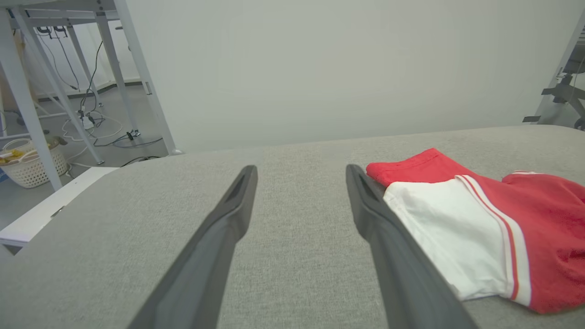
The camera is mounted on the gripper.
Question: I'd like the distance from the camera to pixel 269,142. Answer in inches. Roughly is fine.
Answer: Estimated at 28 inches.

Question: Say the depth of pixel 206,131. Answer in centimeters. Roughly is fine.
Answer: Around 68 centimeters.

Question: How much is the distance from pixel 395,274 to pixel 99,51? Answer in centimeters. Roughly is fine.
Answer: About 340 centimeters.

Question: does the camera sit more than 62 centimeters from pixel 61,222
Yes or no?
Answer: No.

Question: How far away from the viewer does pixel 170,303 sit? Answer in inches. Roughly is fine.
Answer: That's 2 inches.

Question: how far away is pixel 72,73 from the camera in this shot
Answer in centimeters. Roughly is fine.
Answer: The depth is 206 centimeters.

